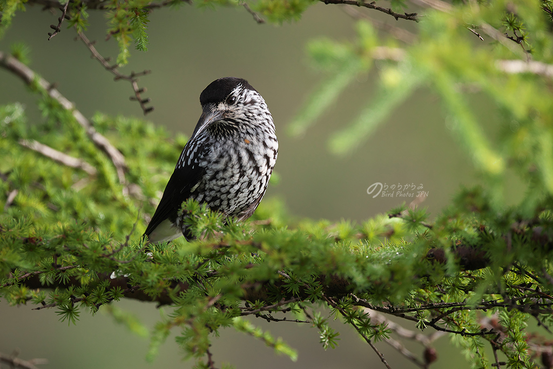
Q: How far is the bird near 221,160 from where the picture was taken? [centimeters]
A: ~48.1 cm
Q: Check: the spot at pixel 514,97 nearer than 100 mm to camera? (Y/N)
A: N
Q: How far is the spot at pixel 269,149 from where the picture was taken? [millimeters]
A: ~497 mm
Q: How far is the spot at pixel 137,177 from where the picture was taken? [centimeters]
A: ~58.1 cm
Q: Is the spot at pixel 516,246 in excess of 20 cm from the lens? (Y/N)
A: Y
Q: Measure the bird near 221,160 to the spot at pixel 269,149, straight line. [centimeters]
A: ~5.1 cm
